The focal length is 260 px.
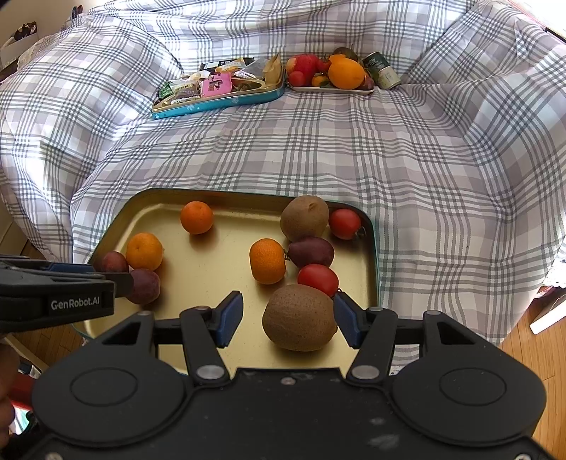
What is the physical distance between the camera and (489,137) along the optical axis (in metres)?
0.294

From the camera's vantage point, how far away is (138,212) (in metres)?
0.319

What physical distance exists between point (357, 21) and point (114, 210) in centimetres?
62.3

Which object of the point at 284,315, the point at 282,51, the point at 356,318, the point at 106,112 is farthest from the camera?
the point at 282,51

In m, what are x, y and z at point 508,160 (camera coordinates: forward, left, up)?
(0.261, -0.302, 0.099)

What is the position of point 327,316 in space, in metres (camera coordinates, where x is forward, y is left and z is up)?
(0.197, -0.029, -0.066)

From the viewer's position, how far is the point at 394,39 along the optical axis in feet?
1.503

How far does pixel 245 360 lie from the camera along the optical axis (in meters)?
0.217

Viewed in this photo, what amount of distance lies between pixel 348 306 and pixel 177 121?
0.524 meters

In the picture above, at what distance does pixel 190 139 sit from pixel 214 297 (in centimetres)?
30.0

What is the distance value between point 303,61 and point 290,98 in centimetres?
9.2

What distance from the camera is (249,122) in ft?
1.439

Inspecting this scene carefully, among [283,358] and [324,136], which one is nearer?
[283,358]

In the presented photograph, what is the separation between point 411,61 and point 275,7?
1.125 ft

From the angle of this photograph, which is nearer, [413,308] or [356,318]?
[356,318]

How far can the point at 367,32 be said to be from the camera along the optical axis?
471 millimetres

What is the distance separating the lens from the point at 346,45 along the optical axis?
516 mm

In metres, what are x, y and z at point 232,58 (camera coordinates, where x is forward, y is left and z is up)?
(0.587, 0.154, 0.462)

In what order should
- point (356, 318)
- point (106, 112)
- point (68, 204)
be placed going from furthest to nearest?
point (106, 112) > point (68, 204) > point (356, 318)

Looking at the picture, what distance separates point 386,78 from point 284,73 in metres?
0.232

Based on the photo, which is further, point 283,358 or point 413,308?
point 413,308

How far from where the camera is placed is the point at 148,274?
9.29 inches

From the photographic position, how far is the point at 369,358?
6.0cm
